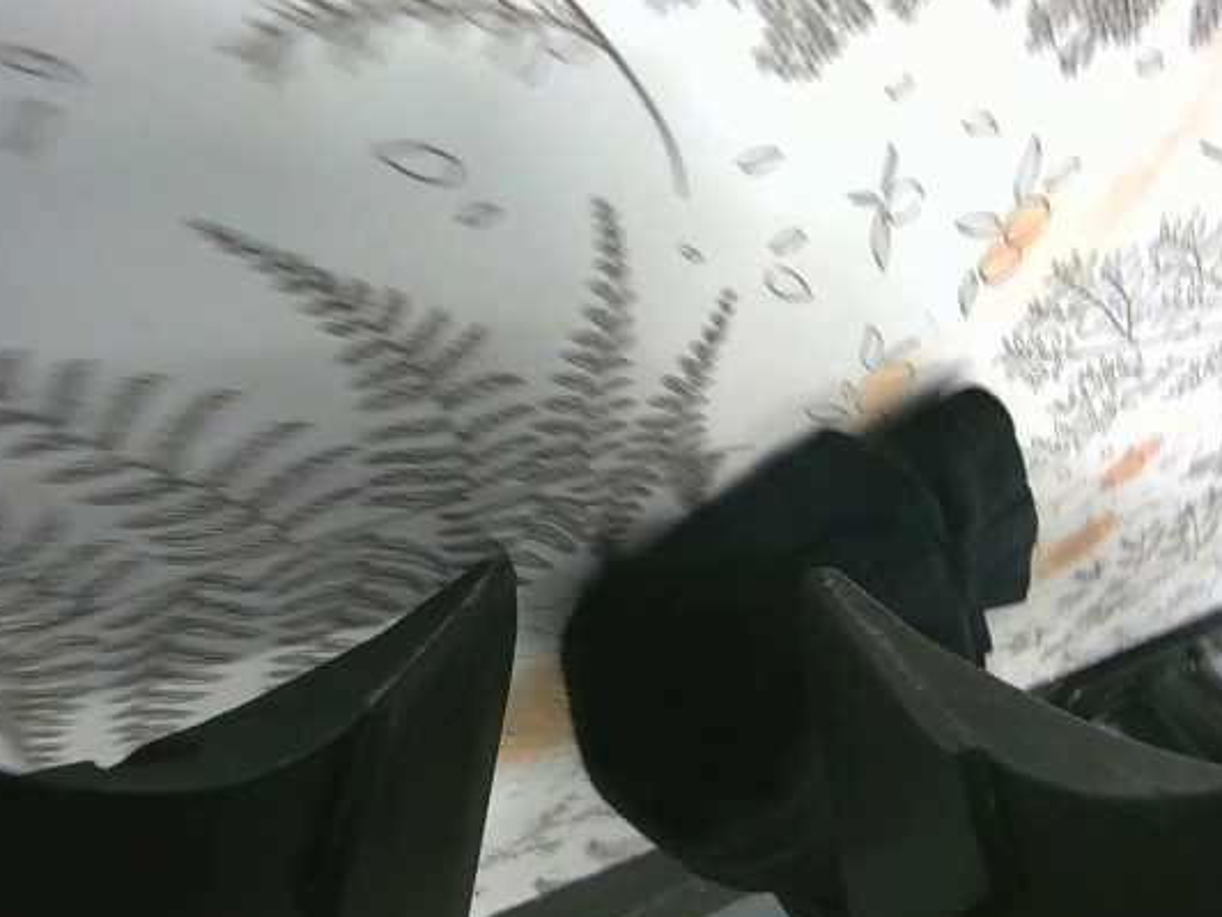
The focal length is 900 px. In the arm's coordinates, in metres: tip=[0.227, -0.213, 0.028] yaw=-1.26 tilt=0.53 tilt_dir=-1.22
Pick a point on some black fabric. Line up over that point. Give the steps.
Black fabric: pixel (685, 674)
Where the gripper would land: (617, 529)
Gap right in the picture: about 0.000 m
Gap up in the picture: about -0.016 m
Picture right, in the arm's axes = (cos(yaw), sin(yaw)) = (cos(-1.26), sin(-1.26)) = (0.306, -0.952)
Picture up, in the arm's axes = (-sin(yaw), cos(yaw)) = (0.952, 0.306)
Move = gap right * picture right + gap up * picture up = 0.000 * (0.306, -0.952) + (-0.016) * (0.952, 0.306) = (-0.015, -0.005) m
Target = tip + move = (0.227, -0.213) + (-0.015, -0.005) = (0.212, -0.218) m
Distance to move = sqrt((-0.015)^2 + (-0.005)^2) = 0.016 m
Lined up to begin with (within 0.02 m)? 0.016 < 0.02, so yes
